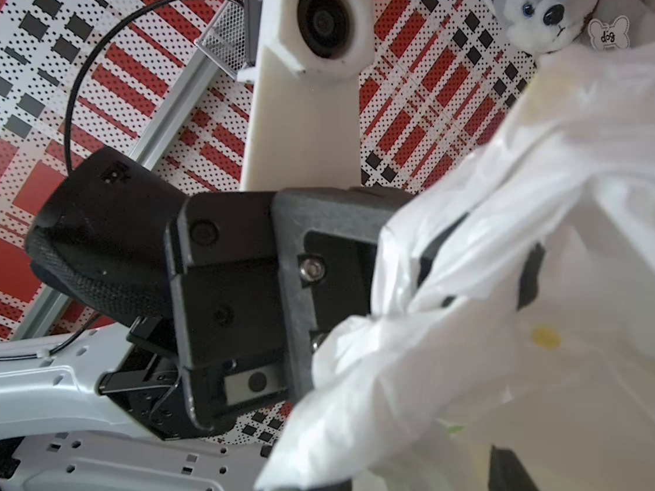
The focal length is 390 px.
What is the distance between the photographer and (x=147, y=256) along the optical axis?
195 millimetres

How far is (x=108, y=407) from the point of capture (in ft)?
0.901

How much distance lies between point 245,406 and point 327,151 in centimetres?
9.0

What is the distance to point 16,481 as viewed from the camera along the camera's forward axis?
1.195 feet

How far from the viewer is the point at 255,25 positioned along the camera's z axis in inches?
6.30

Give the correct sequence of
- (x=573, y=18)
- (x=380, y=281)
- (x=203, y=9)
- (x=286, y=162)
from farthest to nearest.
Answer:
(x=203, y=9), (x=573, y=18), (x=286, y=162), (x=380, y=281)

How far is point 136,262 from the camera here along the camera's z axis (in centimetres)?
19.5

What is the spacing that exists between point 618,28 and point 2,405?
2.050ft

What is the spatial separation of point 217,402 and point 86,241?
99mm

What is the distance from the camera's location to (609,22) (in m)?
0.390

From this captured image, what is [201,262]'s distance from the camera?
12.5 cm

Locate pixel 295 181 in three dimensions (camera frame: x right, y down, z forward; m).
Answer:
(-0.010, -0.022, 0.155)

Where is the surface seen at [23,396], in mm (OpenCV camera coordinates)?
(-185, 90, 293)

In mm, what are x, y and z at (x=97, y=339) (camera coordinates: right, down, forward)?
(-142, 57, 290)

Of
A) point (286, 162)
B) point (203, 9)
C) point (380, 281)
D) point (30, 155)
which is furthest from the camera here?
point (30, 155)

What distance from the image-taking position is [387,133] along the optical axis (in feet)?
2.101

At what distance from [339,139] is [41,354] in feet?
0.820

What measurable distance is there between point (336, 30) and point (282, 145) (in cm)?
4.3

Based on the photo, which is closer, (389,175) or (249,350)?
(249,350)

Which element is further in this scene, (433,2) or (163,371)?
(433,2)

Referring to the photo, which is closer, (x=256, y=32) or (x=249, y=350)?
(x=249, y=350)

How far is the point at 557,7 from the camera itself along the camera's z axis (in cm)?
38.1

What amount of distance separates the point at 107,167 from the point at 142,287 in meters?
0.050
